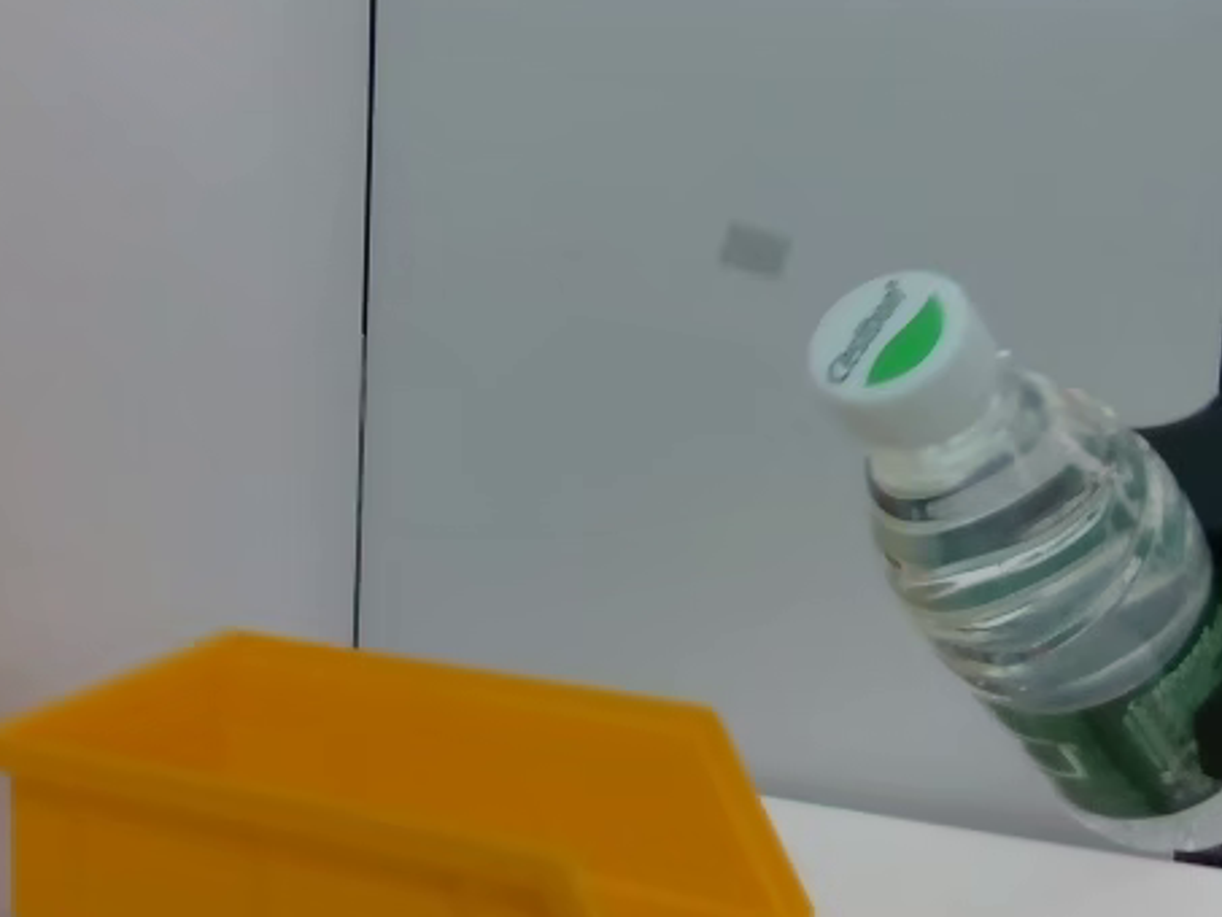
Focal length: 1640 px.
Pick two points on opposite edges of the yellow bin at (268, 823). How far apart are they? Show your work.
True size ~ 23.3 cm
Opposite edges: (14, 856), (783, 856)
Size in pixels = 783 - 14 = 769 px
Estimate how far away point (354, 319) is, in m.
0.850
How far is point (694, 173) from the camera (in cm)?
78.9
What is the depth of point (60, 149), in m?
0.610
